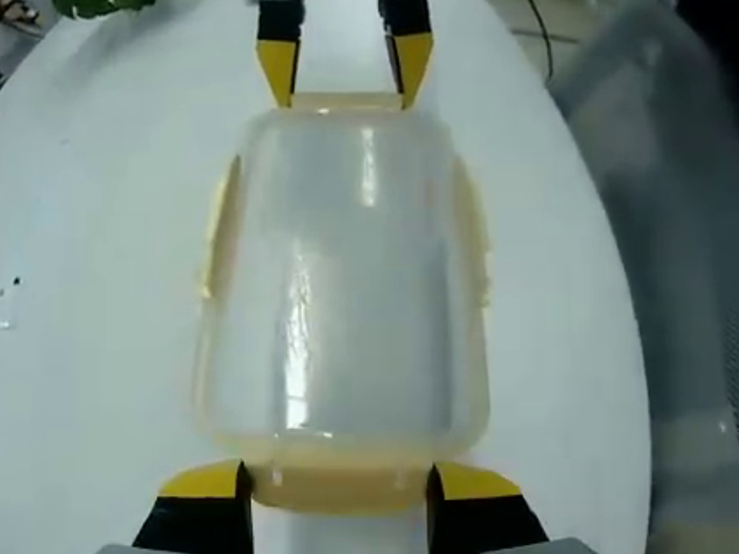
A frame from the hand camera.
Can you tell if the spot at pixel (223, 499) is more than 3.7 cm away from the camera? Write 1 for yes and 0 for no.
1
Is the gap between the camera and the spot at pixel (467, 476) smaller than 20 cm? Write 1 for yes and 0 for no.
1
Next: the spot at pixel (433, 302) or the spot at pixel (523, 68), which is closer to the camera?
the spot at pixel (433, 302)
I'm trying to tell which is farther from the camera, the spot at pixel (502, 549) or the spot at pixel (504, 27).
the spot at pixel (504, 27)
What depth does the camera see the spot at pixel (600, 114) at? A rough figure will do.
31 cm
Calculate the distance from the spot at pixel (523, 68) to the spot at pixel (223, 499). A rough figure will do.
46 cm
The spot at pixel (467, 476) to the spot at pixel (504, 27), how far? A rough figure will do.
52 cm
I'm wondering how far the spot at pixel (502, 549) is from the spot at pixel (433, 302). A rough figure will do.
17 cm
